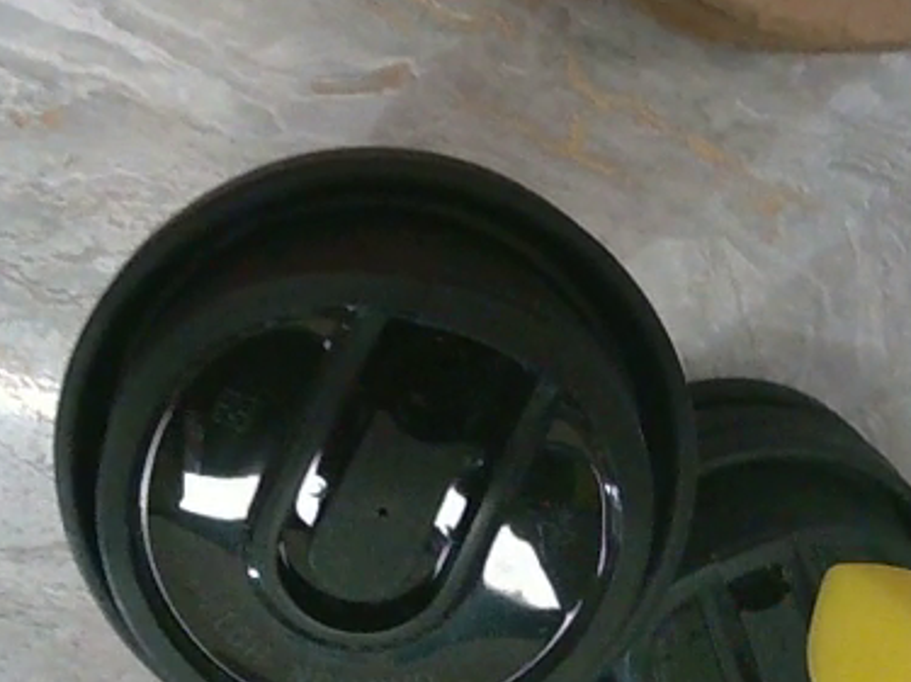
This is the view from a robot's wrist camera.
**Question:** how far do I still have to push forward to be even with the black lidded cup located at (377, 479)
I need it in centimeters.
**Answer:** 2.4

